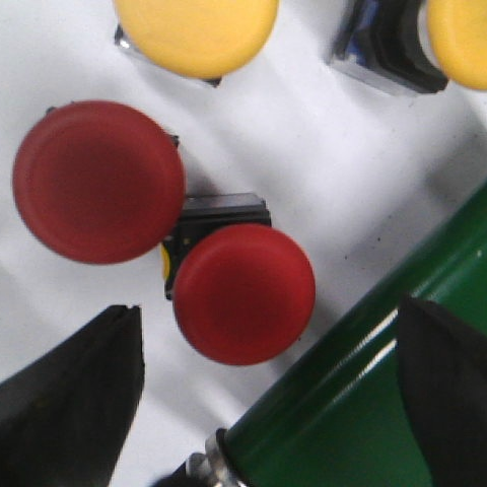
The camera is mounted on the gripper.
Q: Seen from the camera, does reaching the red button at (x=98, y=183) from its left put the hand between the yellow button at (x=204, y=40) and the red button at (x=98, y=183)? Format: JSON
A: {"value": "no"}
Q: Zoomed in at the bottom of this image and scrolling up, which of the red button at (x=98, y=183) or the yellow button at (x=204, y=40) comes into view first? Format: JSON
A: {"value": "the red button"}
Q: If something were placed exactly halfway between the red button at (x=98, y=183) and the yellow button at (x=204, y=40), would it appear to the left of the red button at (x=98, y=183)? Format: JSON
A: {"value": "no"}
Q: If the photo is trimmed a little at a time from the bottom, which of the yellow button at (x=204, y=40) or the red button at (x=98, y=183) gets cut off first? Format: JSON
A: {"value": "the red button"}
